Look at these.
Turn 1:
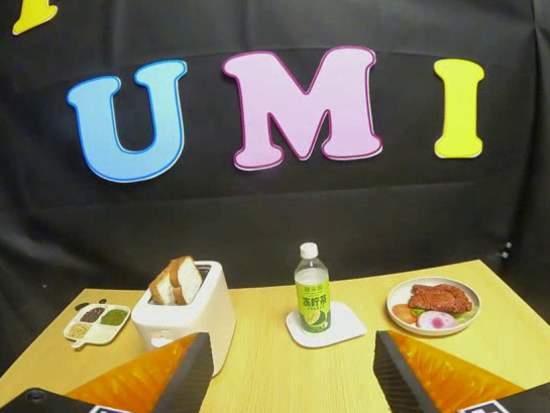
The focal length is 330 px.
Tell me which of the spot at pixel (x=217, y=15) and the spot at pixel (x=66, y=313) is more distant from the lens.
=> the spot at pixel (x=66, y=313)
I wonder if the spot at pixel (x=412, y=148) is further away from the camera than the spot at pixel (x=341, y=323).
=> yep
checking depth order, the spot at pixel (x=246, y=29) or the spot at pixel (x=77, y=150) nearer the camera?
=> the spot at pixel (x=246, y=29)
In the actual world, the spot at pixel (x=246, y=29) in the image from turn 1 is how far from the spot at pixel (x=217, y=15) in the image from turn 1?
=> about 8.5cm
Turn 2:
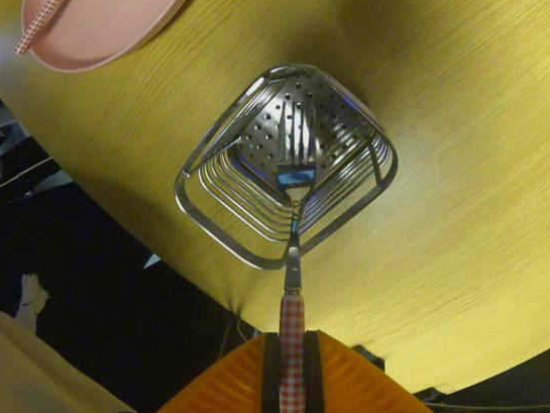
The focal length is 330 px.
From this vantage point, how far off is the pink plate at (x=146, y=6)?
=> about 19.5cm
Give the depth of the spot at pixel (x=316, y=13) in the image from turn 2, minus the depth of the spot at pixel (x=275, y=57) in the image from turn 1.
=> -46.4cm
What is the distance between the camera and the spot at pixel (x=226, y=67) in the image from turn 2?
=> about 21.5cm
